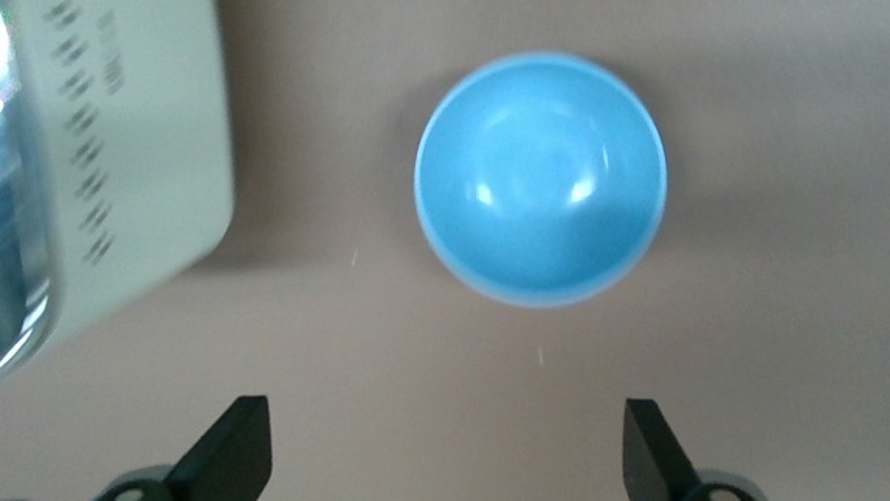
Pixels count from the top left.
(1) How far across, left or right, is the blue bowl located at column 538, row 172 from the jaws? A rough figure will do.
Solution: right: 0.04 m
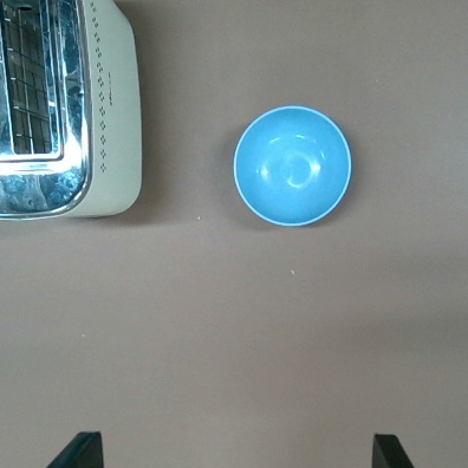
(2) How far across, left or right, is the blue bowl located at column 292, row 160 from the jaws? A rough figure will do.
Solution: right: 0.04 m
